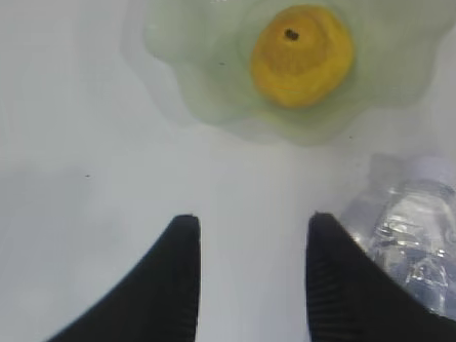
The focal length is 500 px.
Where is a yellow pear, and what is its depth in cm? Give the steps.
Location: (302, 54)
Endpoints: (263, 94), (337, 19)
Size in pixels = √((337 - 263)² + (94 - 19)²) = 105 px
Physical size ≈ 7.3 cm
Depth = focal length × physical size / size in pixels = 500 × 7.3 / 105 = 34.8 cm
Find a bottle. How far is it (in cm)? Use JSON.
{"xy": [414, 247], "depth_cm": 29.3}
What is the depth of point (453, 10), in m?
0.348
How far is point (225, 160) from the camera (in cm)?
37.2
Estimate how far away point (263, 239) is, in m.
0.348
